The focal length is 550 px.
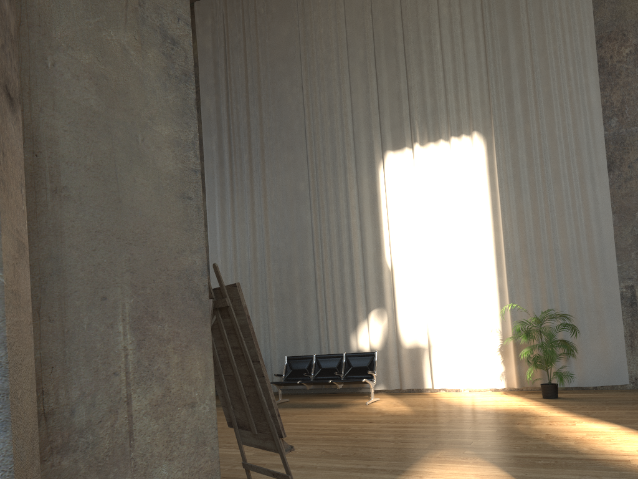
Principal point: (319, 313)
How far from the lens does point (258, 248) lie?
37.4ft

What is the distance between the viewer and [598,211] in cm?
851

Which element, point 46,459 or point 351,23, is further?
point 351,23

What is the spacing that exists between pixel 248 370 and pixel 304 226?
25.6ft

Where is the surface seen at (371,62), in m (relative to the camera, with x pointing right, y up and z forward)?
(0.97, 4.68, 10.22)

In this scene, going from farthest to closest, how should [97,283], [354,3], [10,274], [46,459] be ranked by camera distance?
[354,3] > [97,283] > [46,459] > [10,274]

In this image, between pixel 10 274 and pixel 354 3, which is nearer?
pixel 10 274

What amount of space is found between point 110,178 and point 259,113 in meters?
9.61

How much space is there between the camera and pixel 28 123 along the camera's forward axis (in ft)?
6.66

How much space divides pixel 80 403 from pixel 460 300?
8.14 meters

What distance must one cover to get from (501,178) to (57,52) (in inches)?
322

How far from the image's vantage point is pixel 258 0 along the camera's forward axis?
11.3m

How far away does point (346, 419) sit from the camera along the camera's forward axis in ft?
24.8

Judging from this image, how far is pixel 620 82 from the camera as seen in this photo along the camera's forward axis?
27.9ft

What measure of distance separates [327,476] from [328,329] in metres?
6.03

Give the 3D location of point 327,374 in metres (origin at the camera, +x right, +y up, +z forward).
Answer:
(0.15, -1.07, 9.67)

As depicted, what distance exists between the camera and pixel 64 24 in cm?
221

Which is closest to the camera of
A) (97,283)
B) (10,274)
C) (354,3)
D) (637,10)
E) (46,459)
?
(10,274)

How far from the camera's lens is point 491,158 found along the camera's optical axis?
925 cm

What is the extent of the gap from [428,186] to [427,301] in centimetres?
206

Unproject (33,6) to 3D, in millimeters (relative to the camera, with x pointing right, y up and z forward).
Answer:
(-1090, 1173, 2093)

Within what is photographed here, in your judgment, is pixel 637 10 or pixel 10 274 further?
pixel 637 10

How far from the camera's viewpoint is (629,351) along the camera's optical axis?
8451 mm
